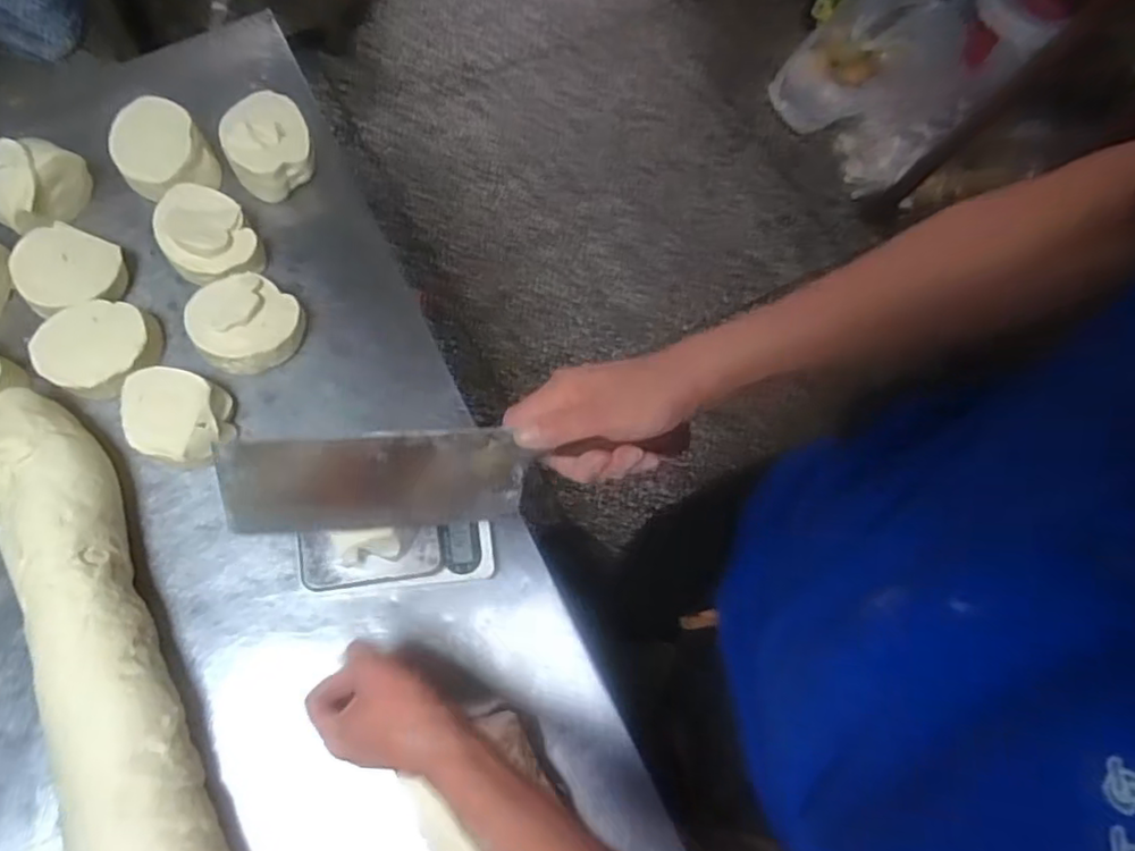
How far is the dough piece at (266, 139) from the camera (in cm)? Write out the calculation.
Edges: (238, 101), (297, 188)
Real size ~ 11.0 cm
Size in pixels = sqrt((297 - 238)**2 + (188 - 101)**2) = 105 px
Focal length ~ 730 px
Distance = focal length * real size / size in pixels = 730 * 11.0 / 105 = 76.5 cm
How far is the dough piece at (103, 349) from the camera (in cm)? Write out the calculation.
Edges: (27, 347), (163, 347)
Real size ~ 13.1 cm
Size in pixels = 163 - 27 = 136 px
Distance = focal length * real size / size in pixels = 730 * 13.1 / 136 = 70.3 cm
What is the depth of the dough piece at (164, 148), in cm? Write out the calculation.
Edges: (151, 95), (212, 187)
Real size ~ 11.5 cm
Size in pixels = sqrt((212 - 151)**2 + (187 - 95)**2) = 110 px
Distance = focal length * real size / size in pixels = 730 * 11.5 / 110 = 76.3 cm
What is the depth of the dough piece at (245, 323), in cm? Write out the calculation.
Edges: (182, 323), (306, 323)
Real size ~ 12.1 cm
Size in pixels = 306 - 182 = 124 px
Distance = focal length * real size / size in pixels = 730 * 12.1 / 124 = 71.2 cm
